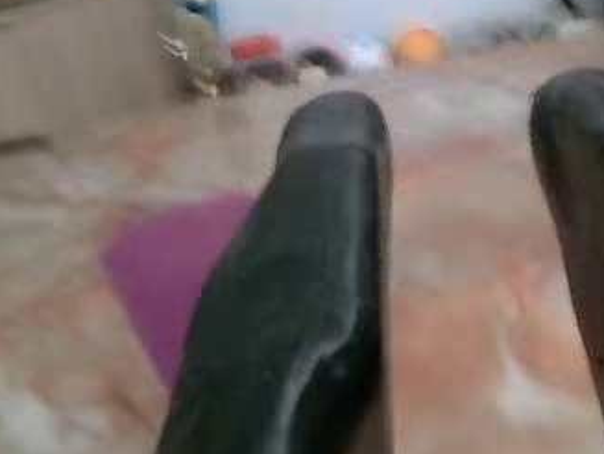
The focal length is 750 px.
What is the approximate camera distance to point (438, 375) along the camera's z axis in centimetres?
33.7

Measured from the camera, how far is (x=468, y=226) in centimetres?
46.8

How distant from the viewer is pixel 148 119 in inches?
35.35

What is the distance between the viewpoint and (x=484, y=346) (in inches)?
13.75

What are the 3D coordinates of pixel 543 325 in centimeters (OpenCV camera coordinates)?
(11.5, 4.7, 35.4)

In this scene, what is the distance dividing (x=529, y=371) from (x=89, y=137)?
666 mm

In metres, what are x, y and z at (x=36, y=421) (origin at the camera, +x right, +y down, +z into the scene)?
(-0.126, 0.092, 0.384)

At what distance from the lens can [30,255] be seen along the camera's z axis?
0.59 metres

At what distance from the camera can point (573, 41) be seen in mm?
859

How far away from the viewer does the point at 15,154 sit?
104.3 centimetres

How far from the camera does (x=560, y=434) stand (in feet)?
0.94

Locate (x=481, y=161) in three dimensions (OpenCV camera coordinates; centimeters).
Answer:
(13.9, -5.1, 57.0)

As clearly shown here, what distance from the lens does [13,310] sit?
1.658 ft
